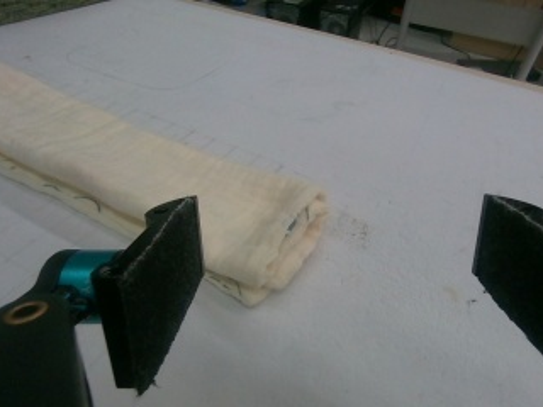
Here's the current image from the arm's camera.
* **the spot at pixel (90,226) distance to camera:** 8.3 inches
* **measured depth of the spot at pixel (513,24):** 59.7 inches
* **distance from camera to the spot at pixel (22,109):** 10.8 inches
